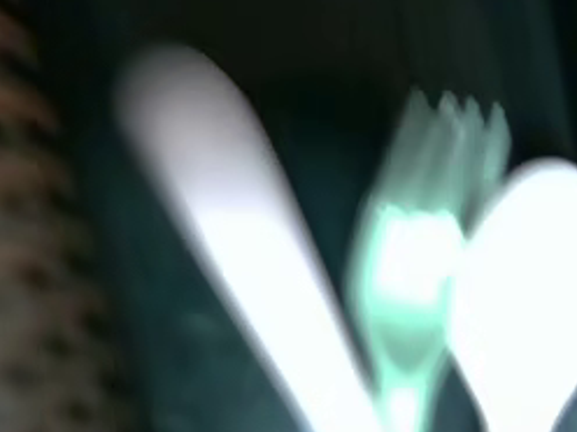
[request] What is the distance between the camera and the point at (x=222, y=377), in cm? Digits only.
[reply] 16.7
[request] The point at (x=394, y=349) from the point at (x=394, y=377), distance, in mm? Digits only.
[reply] 6
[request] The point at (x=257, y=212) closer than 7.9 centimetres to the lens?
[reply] no
